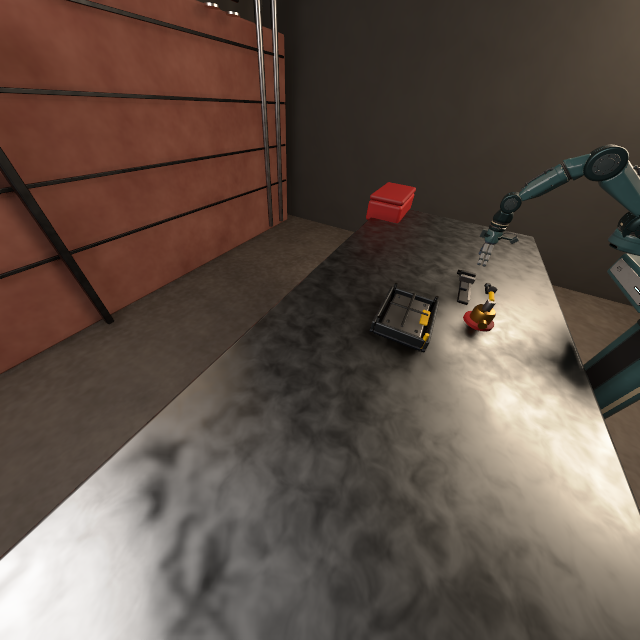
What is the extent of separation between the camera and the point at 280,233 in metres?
3.438

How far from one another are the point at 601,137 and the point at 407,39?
193.9 centimetres

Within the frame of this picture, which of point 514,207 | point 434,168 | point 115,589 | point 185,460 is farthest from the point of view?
point 434,168

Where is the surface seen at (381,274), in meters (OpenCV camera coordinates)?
(0.274, -0.203, 1.102)

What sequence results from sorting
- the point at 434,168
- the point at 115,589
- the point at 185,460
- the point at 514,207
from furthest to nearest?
the point at 434,168, the point at 514,207, the point at 185,460, the point at 115,589

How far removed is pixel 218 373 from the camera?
0.661 m

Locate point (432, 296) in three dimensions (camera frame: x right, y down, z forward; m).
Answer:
(0.456, -0.095, 1.003)

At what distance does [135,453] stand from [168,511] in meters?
0.143

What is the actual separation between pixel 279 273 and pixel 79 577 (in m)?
2.468

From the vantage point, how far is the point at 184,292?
7.592 feet

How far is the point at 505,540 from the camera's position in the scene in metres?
0.445

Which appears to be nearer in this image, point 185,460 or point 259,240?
point 185,460

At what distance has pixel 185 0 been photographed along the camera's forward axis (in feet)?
5.643

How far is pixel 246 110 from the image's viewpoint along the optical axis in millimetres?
2473

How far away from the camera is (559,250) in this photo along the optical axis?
2705 mm

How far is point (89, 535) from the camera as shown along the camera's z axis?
411 millimetres

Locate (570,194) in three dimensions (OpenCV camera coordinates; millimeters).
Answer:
(2454, -1229, 2422)

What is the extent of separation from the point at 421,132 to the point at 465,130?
0.425 metres

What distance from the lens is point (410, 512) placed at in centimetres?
46.5

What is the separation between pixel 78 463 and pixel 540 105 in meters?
4.218

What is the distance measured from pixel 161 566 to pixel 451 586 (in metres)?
0.463

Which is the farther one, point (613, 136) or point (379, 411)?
point (613, 136)

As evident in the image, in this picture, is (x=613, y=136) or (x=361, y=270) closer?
(x=361, y=270)
